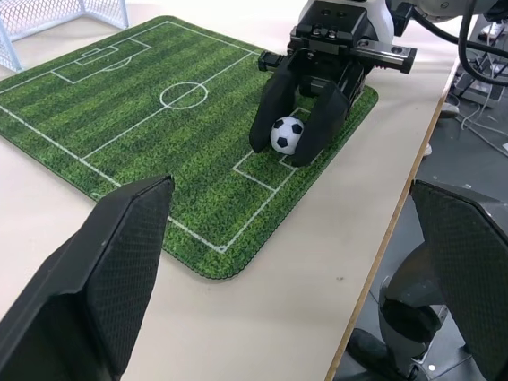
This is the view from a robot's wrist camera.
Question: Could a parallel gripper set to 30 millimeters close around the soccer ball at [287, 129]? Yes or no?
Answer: yes

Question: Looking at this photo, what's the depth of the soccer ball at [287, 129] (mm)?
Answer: approximately 204 millimeters

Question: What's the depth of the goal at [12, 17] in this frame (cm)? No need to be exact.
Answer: approximately 28 centimeters

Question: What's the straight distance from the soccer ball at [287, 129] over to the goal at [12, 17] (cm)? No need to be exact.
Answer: approximately 24 centimeters

